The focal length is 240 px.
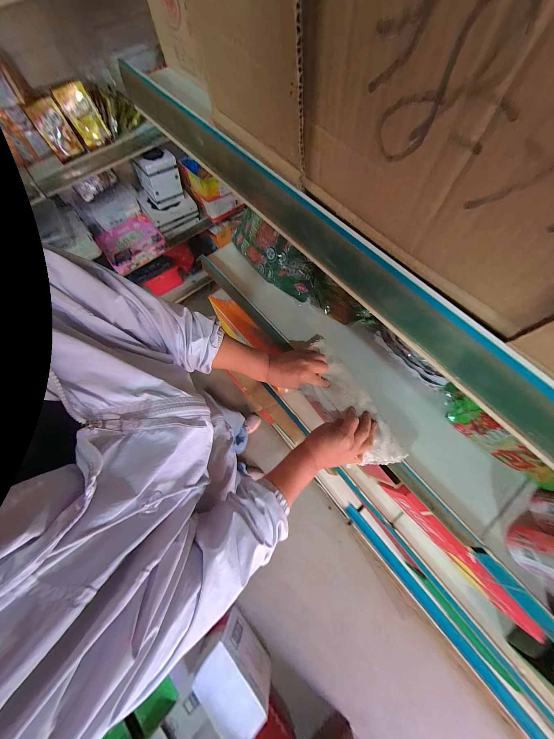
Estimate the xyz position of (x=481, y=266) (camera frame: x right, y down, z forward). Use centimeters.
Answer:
(13.9, -7.0, 16.0)

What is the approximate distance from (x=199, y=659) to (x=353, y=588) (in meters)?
0.656

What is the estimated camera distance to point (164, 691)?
68.9 centimetres

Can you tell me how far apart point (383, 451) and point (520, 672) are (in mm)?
712

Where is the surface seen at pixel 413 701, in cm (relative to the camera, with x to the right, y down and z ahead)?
(51.6, 125.7, 89.5)

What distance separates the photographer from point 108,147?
0.893 metres

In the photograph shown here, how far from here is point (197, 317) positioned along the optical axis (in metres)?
0.395

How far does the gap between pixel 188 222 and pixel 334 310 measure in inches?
43.74

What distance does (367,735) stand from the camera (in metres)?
0.900

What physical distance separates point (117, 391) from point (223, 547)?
0.678 ft

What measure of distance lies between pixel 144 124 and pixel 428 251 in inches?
53.31

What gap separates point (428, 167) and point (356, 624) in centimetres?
151.2

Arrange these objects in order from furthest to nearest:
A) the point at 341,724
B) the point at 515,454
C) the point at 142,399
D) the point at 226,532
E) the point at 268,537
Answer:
the point at 341,724, the point at 515,454, the point at 268,537, the point at 226,532, the point at 142,399

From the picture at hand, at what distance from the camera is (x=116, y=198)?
3.774 feet

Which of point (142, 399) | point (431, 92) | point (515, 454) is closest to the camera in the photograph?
point (431, 92)

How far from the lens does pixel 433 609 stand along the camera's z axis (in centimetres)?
88.3

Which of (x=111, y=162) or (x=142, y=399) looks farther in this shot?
(x=111, y=162)

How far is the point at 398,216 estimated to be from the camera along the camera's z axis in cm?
18.3

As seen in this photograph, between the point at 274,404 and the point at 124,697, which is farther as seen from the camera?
the point at 274,404

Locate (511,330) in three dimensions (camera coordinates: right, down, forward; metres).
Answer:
(0.168, -0.028, 0.169)

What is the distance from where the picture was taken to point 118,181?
1117 millimetres

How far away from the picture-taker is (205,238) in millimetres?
1418

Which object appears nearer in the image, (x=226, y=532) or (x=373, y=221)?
(x=373, y=221)
